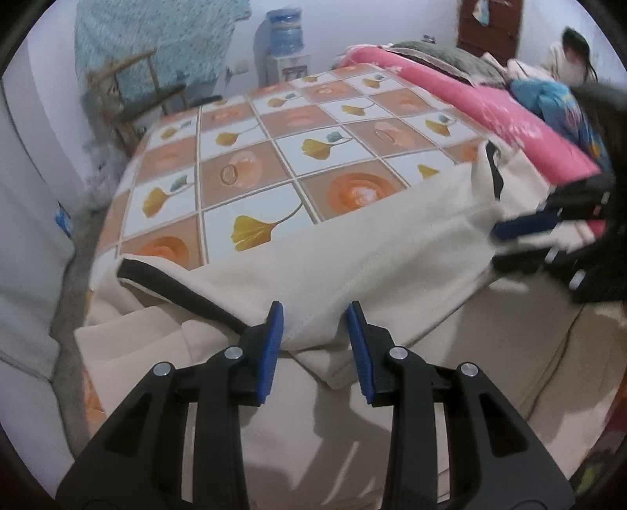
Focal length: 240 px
Input: how far is it the pink quilt at 462,98 to the spot at 233,57
Output: about 1.715 meters
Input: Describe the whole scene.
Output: Black grippers with blue-lined fingers are near a cream piece of fabric with dark trim, which lies on a surface covered in a brown and white tile pattern with yellow leaves. Pink bedding and other fabrics are piled behind it. In the background are a wooden chair, a water dispenser with a blue bottle, and a dark-haired person at the right.
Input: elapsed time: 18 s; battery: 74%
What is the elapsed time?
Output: The elapsed time is 18 s.
Input: Where along the depth axis is the cream garment at 352,251, counting from the camera?
Output: about 0.152 meters
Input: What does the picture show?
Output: It shows robotic grippers by a cream cloth item on a surface with a leaf-and-tile pattern, in a room with bedding and a water dispenser.
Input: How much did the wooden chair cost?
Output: Can't tell from the photo.
Input: I want the depth gap: how far behind the spot at 316,193 is the spot at 231,158?
Output: about 0.045 meters
